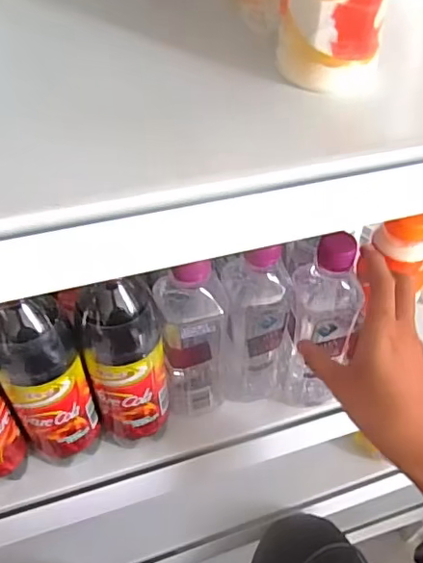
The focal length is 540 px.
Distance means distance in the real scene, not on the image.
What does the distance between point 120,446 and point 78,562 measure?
31.6 cm

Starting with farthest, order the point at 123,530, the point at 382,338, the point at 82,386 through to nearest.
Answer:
the point at 123,530 > the point at 82,386 > the point at 382,338

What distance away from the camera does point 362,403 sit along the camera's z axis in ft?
1.25

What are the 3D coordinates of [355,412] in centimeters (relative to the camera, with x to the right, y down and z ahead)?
(10.7, 9.8, 38.5)

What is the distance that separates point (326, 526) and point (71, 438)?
424mm

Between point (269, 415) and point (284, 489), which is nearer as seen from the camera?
point (269, 415)

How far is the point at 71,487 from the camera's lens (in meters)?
0.50

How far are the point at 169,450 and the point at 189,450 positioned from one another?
0.064 ft

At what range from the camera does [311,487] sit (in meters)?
0.75

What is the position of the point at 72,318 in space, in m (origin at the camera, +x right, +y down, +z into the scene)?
(-0.098, 0.028, 0.390)

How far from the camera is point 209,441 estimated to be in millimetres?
509

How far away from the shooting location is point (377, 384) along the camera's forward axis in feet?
1.24

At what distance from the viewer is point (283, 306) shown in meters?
0.45

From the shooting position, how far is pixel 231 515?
761 mm

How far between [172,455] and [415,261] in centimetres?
28.9

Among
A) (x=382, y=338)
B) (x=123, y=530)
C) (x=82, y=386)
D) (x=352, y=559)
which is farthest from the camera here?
(x=123, y=530)

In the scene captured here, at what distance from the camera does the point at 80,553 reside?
701mm

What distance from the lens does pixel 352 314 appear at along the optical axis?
0.45 metres

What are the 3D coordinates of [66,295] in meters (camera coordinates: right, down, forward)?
(-0.100, 0.012, 0.381)

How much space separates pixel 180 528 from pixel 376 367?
0.50 meters

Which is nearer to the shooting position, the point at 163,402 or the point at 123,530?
the point at 163,402

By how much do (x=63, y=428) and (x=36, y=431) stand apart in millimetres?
28
